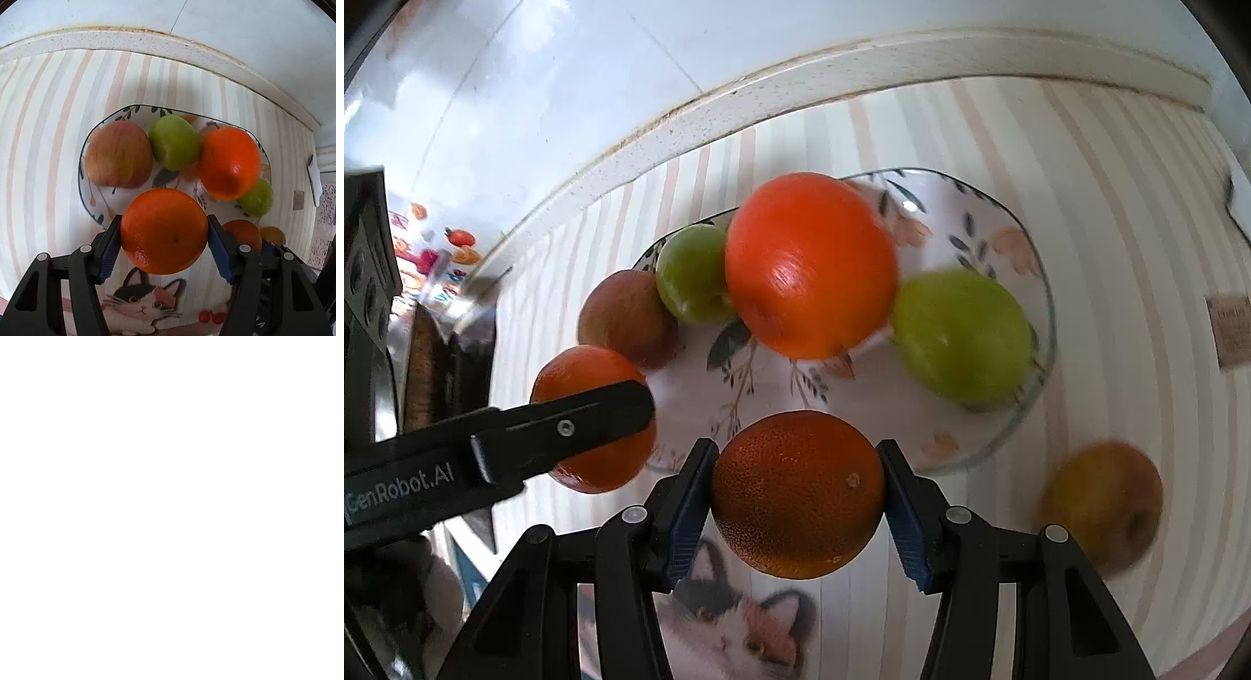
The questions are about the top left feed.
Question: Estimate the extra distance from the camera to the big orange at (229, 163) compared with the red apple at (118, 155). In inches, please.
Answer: 1.0 inches

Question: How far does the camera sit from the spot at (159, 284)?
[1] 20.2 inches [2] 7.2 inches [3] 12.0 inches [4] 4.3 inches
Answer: [2]

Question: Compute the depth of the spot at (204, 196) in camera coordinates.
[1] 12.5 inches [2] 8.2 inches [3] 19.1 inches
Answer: [2]

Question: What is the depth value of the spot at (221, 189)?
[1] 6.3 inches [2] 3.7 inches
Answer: [1]

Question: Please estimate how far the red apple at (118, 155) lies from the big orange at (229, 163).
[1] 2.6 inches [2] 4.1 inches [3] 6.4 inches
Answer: [2]

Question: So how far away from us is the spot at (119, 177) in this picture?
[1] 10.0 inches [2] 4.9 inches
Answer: [2]

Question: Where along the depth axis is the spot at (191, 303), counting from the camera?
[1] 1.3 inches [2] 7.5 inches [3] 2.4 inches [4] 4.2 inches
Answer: [2]

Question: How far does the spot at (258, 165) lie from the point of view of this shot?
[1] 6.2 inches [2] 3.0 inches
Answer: [1]

